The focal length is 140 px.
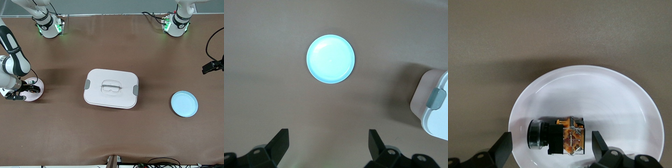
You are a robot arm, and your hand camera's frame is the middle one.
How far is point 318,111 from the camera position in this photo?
590 millimetres

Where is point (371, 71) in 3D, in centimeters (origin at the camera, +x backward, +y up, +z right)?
(-54.7, 5.8, 13.9)

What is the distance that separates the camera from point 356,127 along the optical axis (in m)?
0.60

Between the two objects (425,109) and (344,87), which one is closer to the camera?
(425,109)

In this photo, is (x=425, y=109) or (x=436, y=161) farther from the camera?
(x=436, y=161)

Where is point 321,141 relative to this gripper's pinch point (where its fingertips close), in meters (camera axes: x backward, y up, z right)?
(-0.459, -0.196, -0.060)

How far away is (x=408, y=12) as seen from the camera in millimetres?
496

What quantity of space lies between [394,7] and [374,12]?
0.08 m

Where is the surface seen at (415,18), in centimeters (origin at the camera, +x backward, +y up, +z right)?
(-50.0, 25.1, 29.2)

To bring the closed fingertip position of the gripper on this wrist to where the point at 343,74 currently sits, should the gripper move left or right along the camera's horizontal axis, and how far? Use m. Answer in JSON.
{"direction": "right", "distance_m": 0.034}

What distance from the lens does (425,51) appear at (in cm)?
52.6

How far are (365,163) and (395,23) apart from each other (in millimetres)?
630

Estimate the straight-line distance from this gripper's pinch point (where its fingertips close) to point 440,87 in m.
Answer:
0.41

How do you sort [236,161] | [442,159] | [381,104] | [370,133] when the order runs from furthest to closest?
[442,159] → [381,104] → [370,133] → [236,161]

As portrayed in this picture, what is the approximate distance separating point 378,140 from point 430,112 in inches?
15.32

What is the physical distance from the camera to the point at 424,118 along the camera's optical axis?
0.43 meters

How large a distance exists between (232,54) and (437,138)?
3.115 feet

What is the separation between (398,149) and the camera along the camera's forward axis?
626 mm

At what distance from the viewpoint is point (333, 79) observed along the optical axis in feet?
1.79

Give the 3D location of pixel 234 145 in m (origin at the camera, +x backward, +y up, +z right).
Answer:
(-0.636, -0.283, -0.487)

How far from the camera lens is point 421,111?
461mm

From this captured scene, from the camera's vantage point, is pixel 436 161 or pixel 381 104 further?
pixel 436 161

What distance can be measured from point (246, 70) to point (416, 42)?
2.259 feet

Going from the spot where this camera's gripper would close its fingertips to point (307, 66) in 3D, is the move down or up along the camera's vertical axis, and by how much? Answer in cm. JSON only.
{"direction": "up", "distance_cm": 13.7}

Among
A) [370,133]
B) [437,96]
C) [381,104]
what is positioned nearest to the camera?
[370,133]

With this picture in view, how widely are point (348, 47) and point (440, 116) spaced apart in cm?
38.1

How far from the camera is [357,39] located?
521 mm
